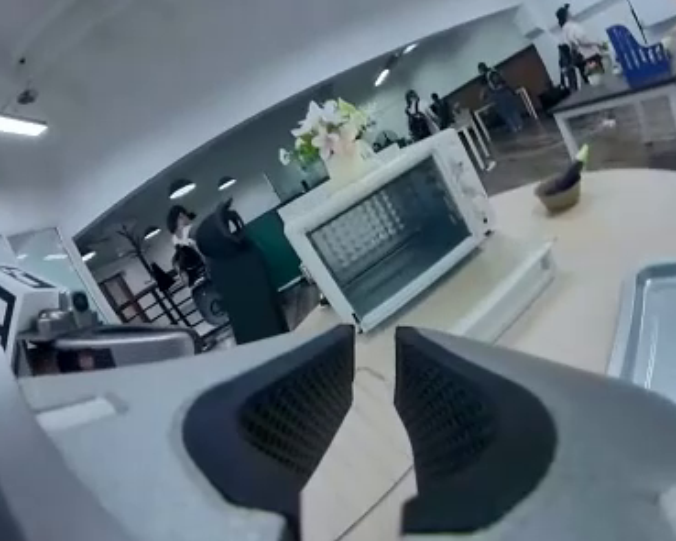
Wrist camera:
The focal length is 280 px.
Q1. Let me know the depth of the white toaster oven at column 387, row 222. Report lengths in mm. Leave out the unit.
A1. 791

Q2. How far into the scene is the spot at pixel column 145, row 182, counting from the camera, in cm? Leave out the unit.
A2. 300.7

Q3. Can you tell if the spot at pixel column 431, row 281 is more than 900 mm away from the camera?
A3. No.

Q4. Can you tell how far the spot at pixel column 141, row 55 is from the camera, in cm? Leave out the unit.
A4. 234.9

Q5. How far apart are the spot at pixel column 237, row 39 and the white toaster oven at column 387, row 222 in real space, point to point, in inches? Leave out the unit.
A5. 134.1

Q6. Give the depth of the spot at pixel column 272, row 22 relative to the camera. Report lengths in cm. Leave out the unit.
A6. 252.2

